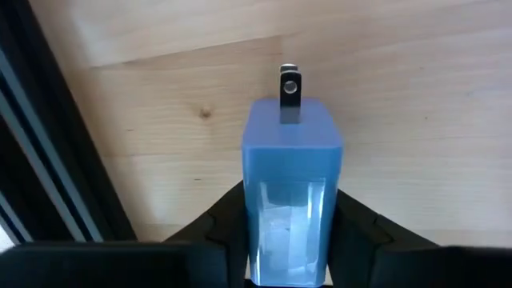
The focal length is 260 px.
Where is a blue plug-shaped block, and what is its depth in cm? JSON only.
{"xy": [291, 192], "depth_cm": 7.5}
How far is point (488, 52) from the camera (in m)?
0.089
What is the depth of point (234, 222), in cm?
6.9
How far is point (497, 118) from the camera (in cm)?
9.8
